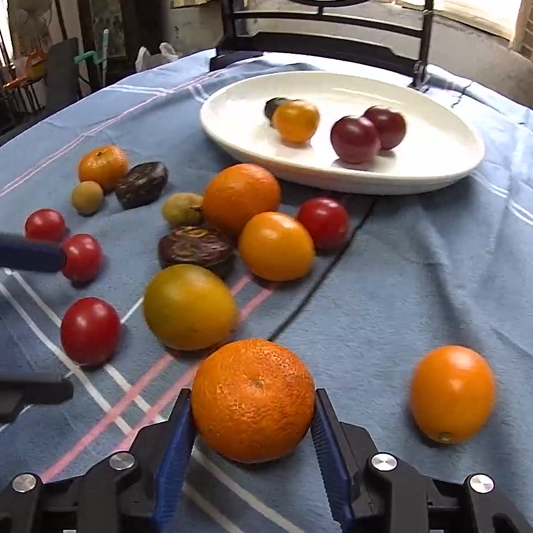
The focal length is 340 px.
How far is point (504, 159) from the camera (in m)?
0.27
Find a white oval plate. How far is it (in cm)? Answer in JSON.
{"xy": [444, 158], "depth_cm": 23.9}
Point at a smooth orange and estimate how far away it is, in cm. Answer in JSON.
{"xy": [452, 393], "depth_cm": 10.4}
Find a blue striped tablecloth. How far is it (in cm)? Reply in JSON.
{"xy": [526, 279], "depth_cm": 16.9}
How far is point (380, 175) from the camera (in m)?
0.18
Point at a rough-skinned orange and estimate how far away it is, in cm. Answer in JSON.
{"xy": [252, 400], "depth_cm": 10.2}
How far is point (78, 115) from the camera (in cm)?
37.9
